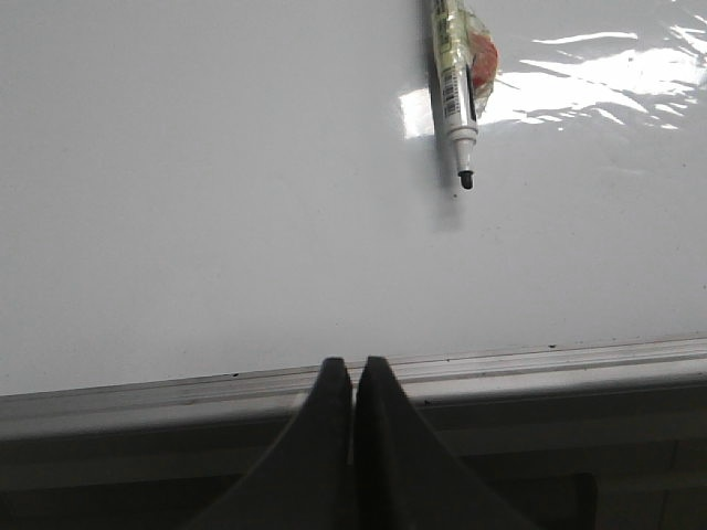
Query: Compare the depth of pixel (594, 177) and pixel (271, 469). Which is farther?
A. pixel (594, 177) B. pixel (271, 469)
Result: A
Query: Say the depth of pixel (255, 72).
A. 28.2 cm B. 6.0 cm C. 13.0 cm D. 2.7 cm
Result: A
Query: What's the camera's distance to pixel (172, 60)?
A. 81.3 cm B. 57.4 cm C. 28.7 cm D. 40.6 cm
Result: C
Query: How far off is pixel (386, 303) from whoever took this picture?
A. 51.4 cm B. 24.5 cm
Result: B
